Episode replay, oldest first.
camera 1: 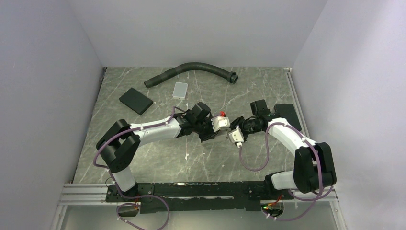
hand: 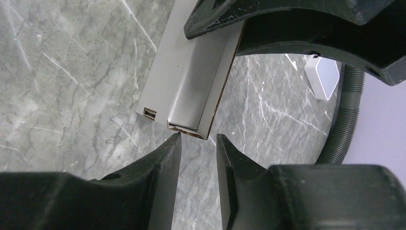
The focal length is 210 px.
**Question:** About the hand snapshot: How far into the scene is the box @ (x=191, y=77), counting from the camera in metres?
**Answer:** 0.14

